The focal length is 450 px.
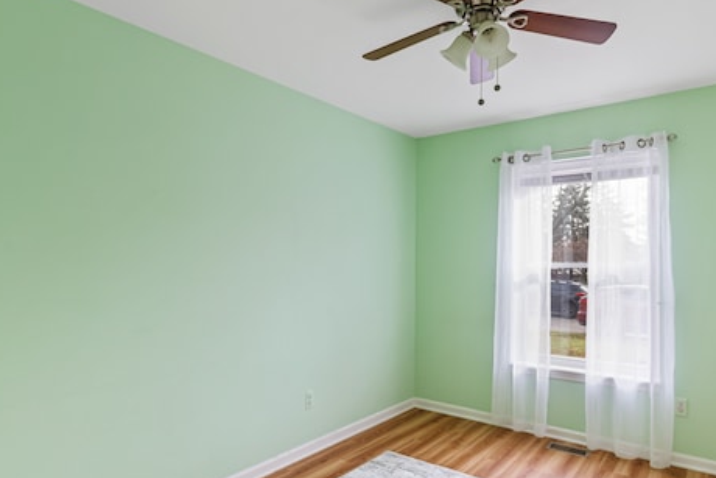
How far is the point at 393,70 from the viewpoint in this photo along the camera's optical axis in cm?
284

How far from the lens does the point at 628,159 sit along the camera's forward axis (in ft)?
10.0

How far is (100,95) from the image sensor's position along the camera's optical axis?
2328 millimetres

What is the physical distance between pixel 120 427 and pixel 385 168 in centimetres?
270

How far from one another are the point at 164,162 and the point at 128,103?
316mm

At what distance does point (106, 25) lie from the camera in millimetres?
2371

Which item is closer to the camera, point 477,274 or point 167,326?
point 167,326

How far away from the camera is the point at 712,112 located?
279cm

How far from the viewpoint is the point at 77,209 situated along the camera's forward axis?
2.23 metres

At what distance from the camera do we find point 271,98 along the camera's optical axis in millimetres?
3083

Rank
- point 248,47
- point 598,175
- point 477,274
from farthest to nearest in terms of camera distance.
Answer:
point 477,274
point 598,175
point 248,47

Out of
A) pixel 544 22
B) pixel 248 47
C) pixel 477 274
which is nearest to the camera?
pixel 544 22

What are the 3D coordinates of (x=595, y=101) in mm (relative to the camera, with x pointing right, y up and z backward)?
(1741, 995, -3192)

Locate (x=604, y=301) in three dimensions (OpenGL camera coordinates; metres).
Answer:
(1.80, -0.45, -3.07)

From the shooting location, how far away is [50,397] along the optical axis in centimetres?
210

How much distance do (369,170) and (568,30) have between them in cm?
216

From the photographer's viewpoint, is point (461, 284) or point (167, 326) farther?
point (461, 284)

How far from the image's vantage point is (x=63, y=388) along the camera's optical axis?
213 centimetres

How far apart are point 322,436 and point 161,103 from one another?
7.99ft

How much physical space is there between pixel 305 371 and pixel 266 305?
1.96ft

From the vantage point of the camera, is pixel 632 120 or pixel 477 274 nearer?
pixel 632 120

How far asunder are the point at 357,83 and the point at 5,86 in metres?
1.82

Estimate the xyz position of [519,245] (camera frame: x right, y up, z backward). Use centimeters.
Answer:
(133, -6, -357)
